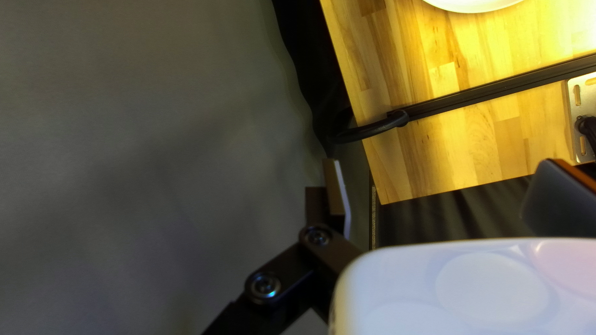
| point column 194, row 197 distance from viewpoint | 33.0 centimeters |
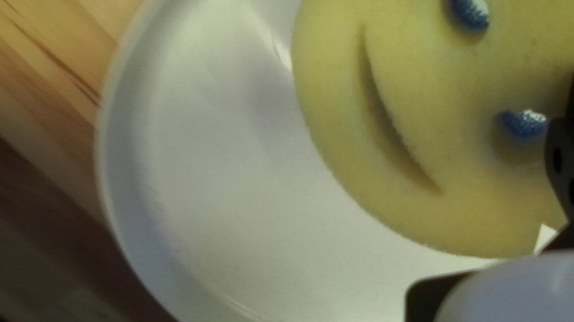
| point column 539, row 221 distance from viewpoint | 16.1 centimeters |
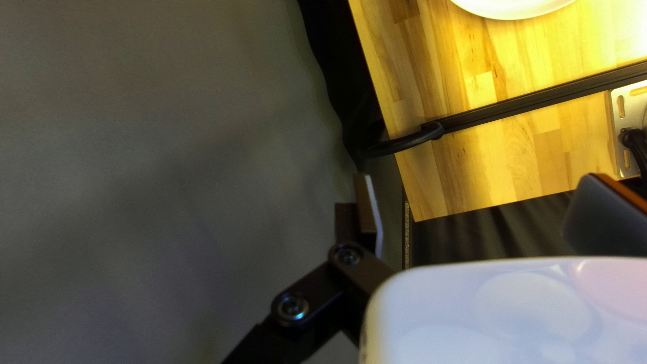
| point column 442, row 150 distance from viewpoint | 53.6 centimeters |
